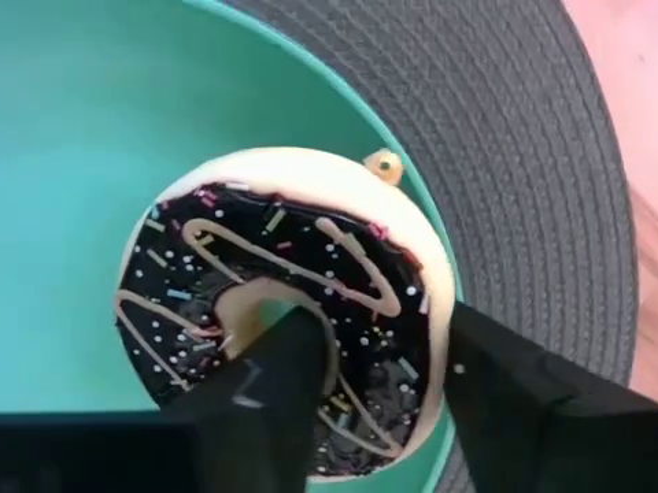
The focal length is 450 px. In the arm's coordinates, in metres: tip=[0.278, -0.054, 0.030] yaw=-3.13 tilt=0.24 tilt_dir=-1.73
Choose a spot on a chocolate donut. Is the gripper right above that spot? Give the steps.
Chocolate donut: at (281, 308)
Where the gripper would land: (387, 320)
Gap right in the picture ~ -0.024 m
Gap up in the picture ~ 0.006 m
Picture right, in the arm's axes = (cos(yaw), sin(yaw)) = (cos(-3.13), sin(-3.13)) = (-1.000, -0.012)
Picture up, in the arm's axes = (-sin(yaw), cos(yaw)) = (0.012, -1.000)
Move = gap right * picture right + gap up * picture up = -0.024 * (-1.000, -0.012) + 0.006 * (0.012, -1.000) = (0.024, -0.006) m
Target = tip + move = (0.278, -0.054) + (0.024, -0.006) = (0.302, -0.060) m
Length of the move = sqrt(0.024**2 + (-0.006)**2) = 0.025 m
Lined up (within 0.02 m)? 0.025 >= 0.02, so no
